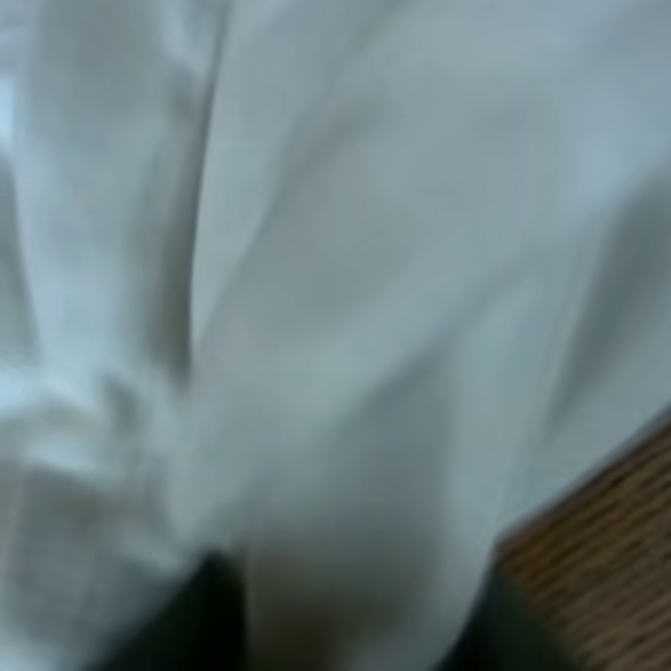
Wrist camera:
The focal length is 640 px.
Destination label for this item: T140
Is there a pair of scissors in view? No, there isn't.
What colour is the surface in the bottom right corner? It is brown with darker streaks.
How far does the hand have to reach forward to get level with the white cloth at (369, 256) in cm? Something like 1.4 cm.
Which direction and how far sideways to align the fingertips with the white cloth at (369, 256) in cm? Best guess: 0.4 cm right.
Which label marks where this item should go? It should go to the spot labelled T140.
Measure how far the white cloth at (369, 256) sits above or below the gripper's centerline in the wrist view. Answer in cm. Move 4.0 cm up.
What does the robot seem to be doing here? Handling some fabric, perhaps to fold it.
